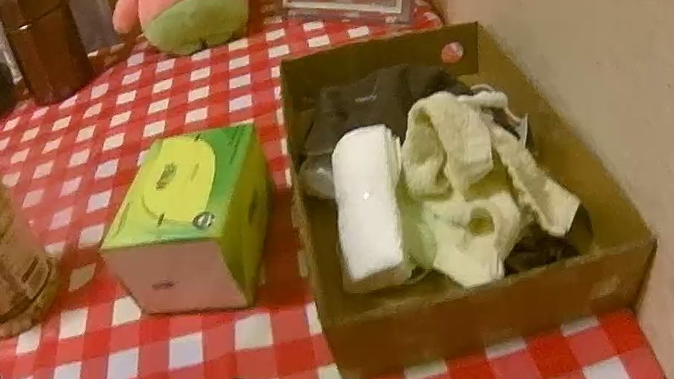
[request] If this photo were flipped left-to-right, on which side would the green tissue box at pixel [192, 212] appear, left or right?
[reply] right
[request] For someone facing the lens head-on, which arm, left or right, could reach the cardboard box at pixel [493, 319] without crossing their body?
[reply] left
